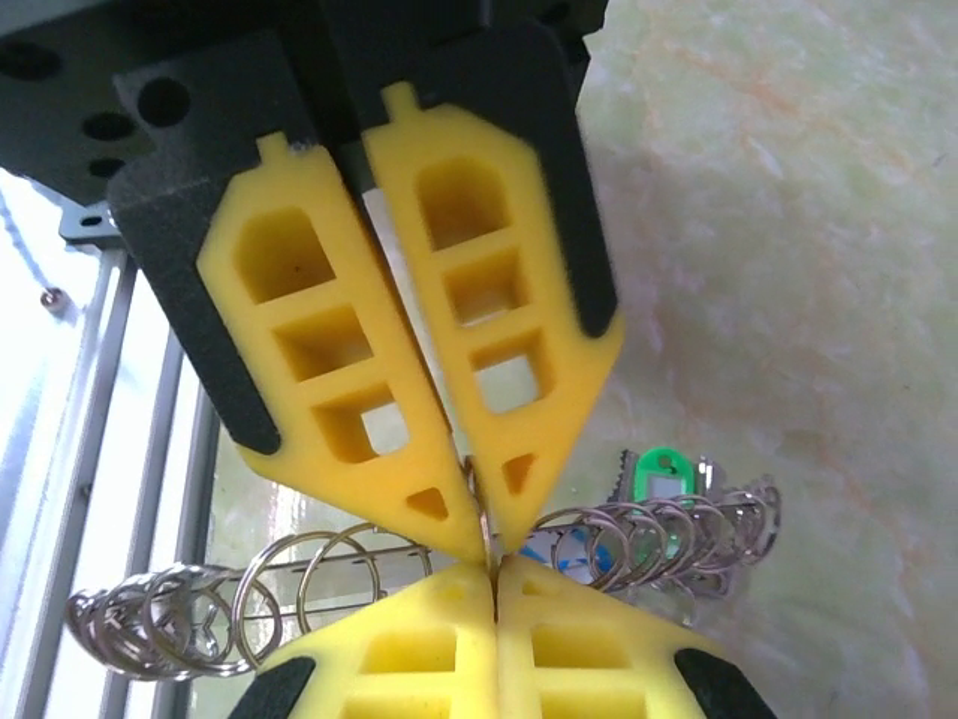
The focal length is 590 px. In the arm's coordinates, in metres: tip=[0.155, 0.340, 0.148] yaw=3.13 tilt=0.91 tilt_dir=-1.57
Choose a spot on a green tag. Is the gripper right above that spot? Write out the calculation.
Green tag: pixel (659, 472)
Going straight down, the gripper lands at: (499, 631)
Offset right in the picture ~ 0.062 m
Offset up in the picture ~ 0.054 m
Picture right, in the arm's axes = (cos(yaw), sin(yaw)) = (cos(3.13), sin(3.13)) = (-1.000, 0.012)
Picture up, in the arm's axes = (-sin(yaw), cos(yaw)) = (-0.012, -1.000)
Move = offset right * picture right + offset up * picture up = 0.062 * (-1.000, 0.012) + 0.054 * (-0.012, -1.000) = (-0.063, -0.053) m
Goal = tip + move = (0.155, 0.340) + (-0.063, -0.053) = (0.092, 0.287) m
Distance to move = sqrt((-0.063)**2 + (-0.053)**2) = 0.082 m
Lined up (within 0.02 m)? 0.082 >= 0.02, so no
